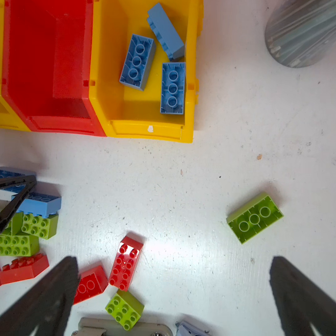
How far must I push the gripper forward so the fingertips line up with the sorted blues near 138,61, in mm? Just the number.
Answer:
252
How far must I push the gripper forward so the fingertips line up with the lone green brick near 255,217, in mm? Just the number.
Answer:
143
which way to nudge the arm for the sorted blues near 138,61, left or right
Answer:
left
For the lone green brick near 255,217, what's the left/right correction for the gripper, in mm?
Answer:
right: 111
